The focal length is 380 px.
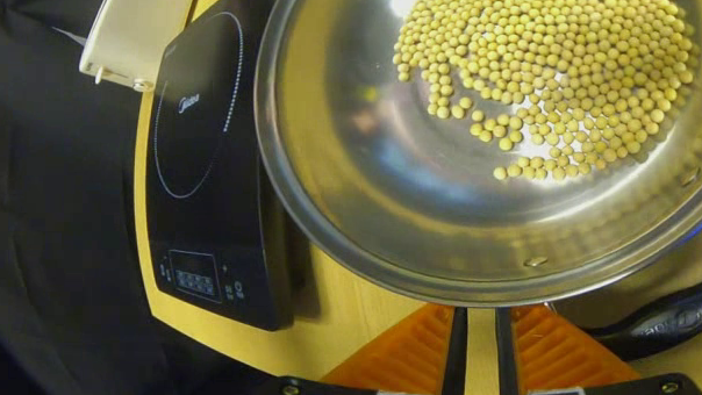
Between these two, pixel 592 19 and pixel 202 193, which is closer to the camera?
pixel 592 19

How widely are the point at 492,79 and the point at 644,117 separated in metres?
0.085

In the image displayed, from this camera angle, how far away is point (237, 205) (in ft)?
0.919

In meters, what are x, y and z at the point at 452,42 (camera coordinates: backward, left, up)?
(-0.192, -0.055, 0.102)

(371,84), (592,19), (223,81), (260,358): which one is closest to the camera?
(592,19)

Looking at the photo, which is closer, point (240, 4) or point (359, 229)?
point (359, 229)

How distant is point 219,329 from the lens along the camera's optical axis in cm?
41.5

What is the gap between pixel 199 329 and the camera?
1.503ft

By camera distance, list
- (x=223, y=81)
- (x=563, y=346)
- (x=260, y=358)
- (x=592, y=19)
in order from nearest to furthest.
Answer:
(x=563, y=346) → (x=592, y=19) → (x=223, y=81) → (x=260, y=358)

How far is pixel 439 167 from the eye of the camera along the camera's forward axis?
0.194m

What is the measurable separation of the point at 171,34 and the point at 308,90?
0.450 metres

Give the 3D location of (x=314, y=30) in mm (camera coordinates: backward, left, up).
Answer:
(-217, 30, 117)

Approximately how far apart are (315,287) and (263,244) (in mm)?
61

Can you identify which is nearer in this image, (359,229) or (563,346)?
(563,346)

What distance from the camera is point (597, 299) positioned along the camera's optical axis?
160 millimetres

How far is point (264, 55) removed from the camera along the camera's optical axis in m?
0.215

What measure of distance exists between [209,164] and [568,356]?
30.3 cm

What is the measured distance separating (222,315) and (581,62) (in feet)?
1.120

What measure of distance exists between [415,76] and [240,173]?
0.510 feet

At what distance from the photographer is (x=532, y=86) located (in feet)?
0.544

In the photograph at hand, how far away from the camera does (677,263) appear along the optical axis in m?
0.132

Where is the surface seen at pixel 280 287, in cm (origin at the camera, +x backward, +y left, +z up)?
(-26.0, 5.4, -7.3)

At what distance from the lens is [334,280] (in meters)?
0.276
